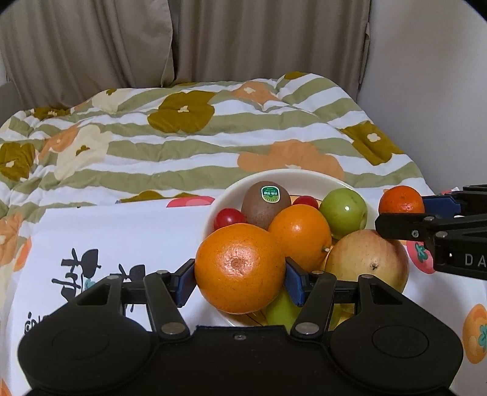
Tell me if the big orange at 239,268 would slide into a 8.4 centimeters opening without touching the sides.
Yes
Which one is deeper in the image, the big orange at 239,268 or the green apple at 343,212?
green apple
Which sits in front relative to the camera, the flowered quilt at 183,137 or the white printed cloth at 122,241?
white printed cloth
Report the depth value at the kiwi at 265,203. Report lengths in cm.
21
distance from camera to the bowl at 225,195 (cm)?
23
